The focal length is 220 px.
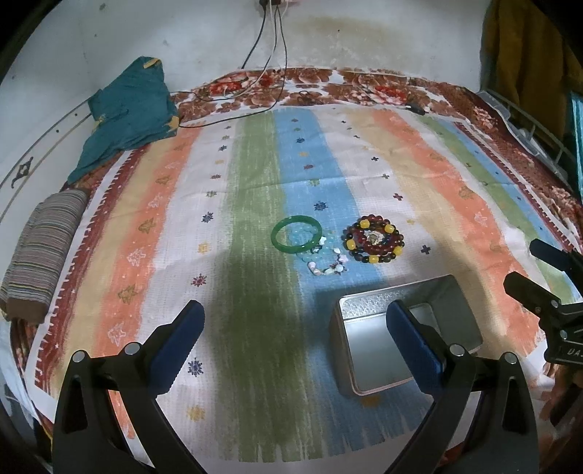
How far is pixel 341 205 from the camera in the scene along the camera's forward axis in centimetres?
36.2

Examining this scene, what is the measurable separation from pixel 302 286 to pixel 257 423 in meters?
0.173

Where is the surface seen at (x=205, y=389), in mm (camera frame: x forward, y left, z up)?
(190, 98, -163)

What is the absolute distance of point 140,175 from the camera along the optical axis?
0.454 m

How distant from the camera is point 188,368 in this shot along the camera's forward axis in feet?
0.671

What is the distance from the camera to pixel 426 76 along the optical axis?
30.54 inches

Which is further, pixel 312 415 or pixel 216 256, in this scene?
pixel 216 256

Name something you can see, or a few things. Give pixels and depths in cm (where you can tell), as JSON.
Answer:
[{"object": "striped roll", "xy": [40, 252]}, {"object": "teal garment", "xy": [128, 113], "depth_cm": 53.5}, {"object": "wire rack", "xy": [536, 131]}, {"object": "green bangle", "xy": [297, 235]}]

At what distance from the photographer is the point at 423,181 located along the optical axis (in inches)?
15.60

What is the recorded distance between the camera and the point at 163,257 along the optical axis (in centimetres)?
30.3

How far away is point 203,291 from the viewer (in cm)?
26.8

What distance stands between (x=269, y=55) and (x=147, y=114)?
0.559 m

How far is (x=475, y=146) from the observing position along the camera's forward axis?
1.807ft

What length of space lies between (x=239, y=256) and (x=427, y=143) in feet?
1.876

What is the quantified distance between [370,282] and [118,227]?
1.547 ft

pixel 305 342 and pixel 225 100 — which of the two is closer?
pixel 305 342

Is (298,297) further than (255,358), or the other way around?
(298,297)

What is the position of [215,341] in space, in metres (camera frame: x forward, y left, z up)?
(0.227, 0.092, -0.115)
